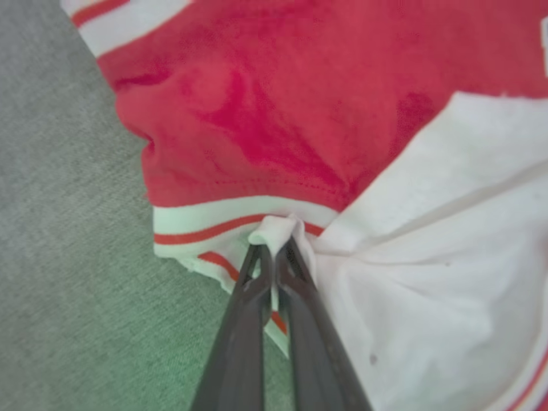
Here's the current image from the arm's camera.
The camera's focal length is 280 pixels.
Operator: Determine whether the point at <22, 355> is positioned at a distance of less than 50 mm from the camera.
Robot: No.
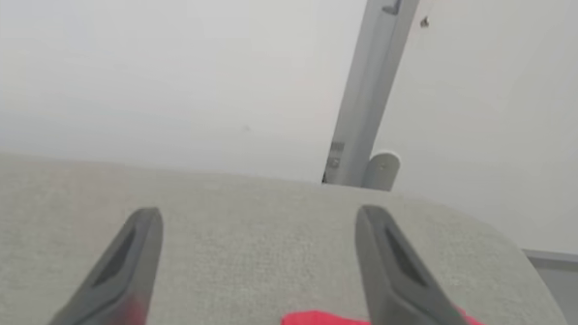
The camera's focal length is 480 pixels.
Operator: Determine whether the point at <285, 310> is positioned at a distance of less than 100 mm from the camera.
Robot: No.
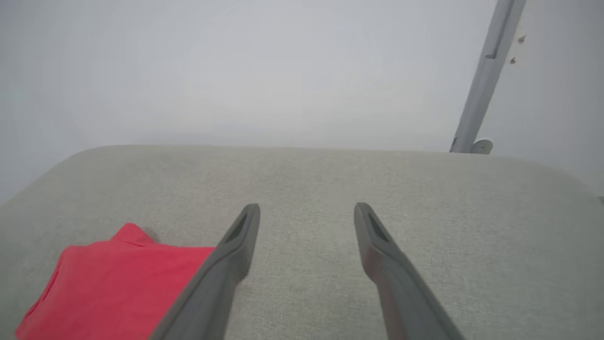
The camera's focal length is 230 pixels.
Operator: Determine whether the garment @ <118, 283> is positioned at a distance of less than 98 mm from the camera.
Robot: No.
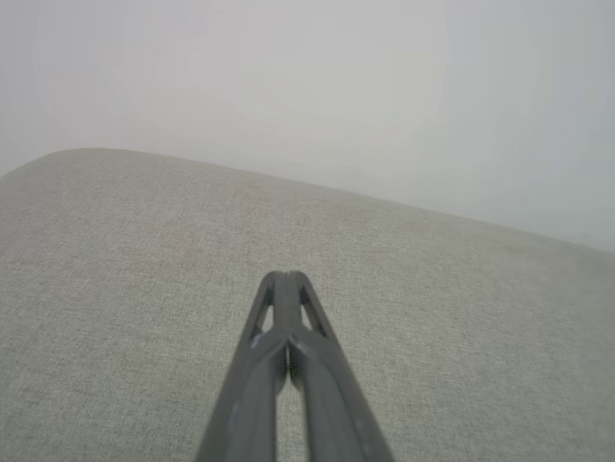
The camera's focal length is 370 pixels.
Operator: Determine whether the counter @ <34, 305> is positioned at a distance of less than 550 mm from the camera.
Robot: Yes.
